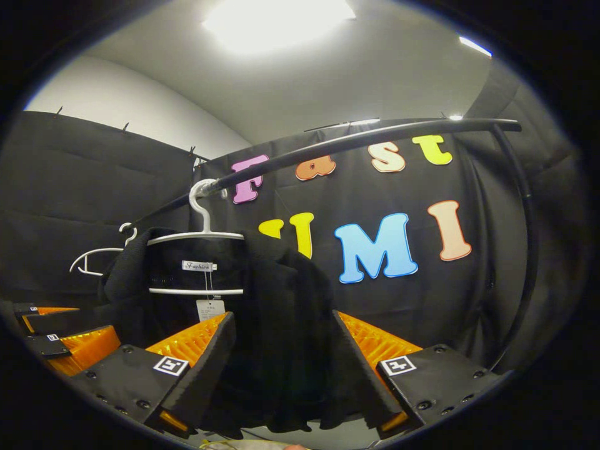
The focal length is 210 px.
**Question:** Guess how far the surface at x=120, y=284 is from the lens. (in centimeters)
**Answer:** 17 centimeters

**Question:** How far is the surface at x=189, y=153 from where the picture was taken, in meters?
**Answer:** 1.25 meters

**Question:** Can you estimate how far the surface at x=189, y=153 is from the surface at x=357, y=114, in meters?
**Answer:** 2.18 meters

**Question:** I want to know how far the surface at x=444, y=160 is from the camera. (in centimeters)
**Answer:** 77 centimeters

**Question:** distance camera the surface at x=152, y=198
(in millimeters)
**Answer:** 891 millimeters

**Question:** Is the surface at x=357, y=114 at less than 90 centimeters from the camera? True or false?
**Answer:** False

